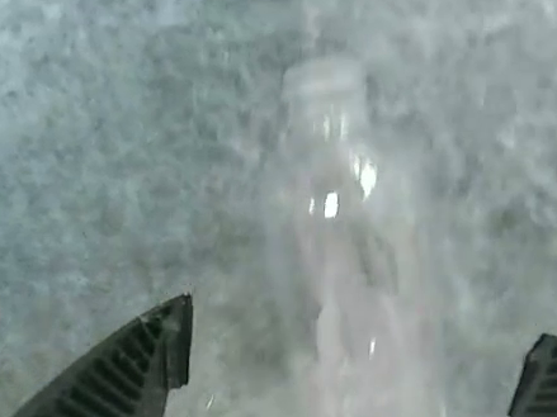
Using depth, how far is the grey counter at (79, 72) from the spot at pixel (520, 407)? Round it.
I get 5 in.
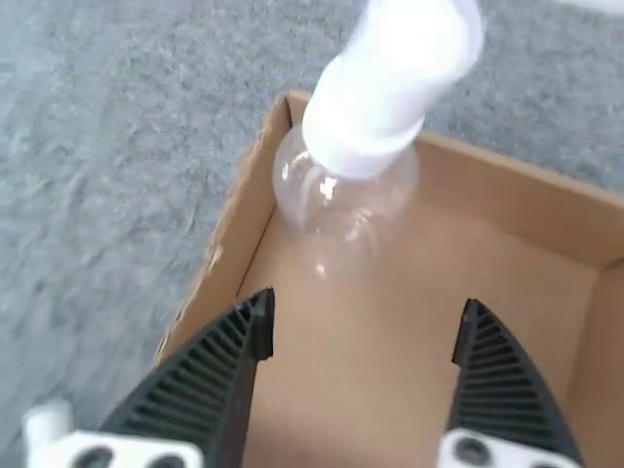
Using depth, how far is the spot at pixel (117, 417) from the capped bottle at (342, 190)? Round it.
I get 3 in.
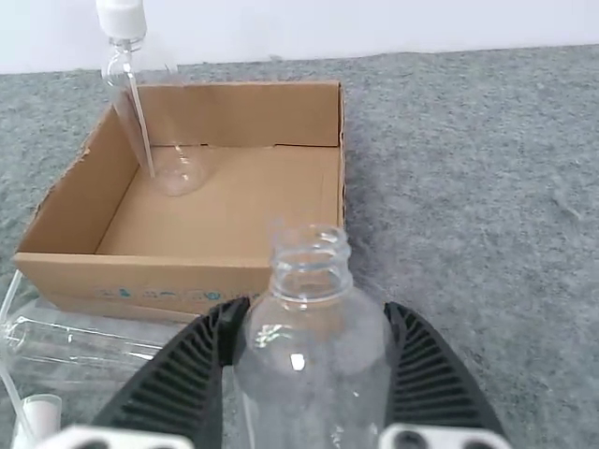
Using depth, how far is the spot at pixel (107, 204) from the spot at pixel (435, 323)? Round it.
I get 9 in.
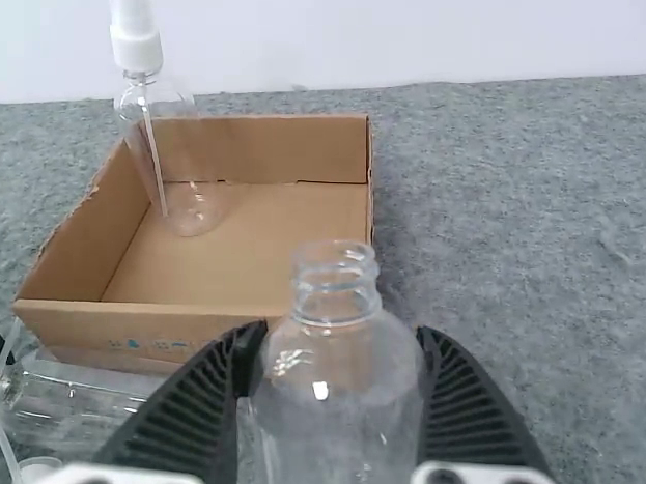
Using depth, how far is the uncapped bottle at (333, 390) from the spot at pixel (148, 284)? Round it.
I get 8 in.
